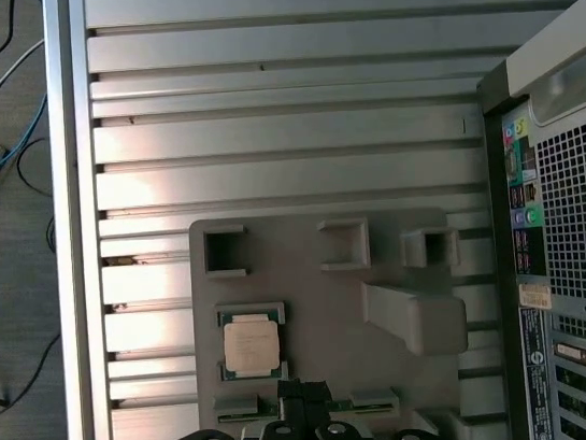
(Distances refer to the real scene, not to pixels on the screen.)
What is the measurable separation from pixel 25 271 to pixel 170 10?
1041mm

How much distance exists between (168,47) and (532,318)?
381 millimetres

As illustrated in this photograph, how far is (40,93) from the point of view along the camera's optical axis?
1.176m

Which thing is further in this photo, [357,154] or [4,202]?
[4,202]

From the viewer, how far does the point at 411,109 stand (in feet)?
1.235

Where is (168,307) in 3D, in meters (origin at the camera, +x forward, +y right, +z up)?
(0.351, -0.105, -0.073)

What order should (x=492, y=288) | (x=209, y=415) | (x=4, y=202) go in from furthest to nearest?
(x=4, y=202), (x=492, y=288), (x=209, y=415)

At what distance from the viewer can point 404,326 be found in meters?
0.235

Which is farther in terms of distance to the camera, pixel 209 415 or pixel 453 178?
pixel 453 178

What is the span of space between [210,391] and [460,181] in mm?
277

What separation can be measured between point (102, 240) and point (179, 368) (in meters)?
0.125

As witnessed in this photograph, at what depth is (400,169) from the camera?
0.372 metres

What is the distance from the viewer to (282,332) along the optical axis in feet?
1.142

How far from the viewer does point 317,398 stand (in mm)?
139

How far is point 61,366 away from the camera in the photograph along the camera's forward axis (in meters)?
1.119

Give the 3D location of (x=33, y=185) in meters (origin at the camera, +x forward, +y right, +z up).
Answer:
(1.150, -0.720, 0.096)

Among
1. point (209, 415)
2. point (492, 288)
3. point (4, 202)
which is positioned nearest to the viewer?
point (209, 415)

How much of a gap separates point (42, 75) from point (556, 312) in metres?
1.339

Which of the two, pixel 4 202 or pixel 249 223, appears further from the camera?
pixel 4 202

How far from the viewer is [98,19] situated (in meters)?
0.366

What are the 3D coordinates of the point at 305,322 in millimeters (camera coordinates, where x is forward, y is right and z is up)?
(350, 11, -85)

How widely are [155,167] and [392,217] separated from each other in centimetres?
20.6

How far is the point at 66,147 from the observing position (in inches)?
13.89
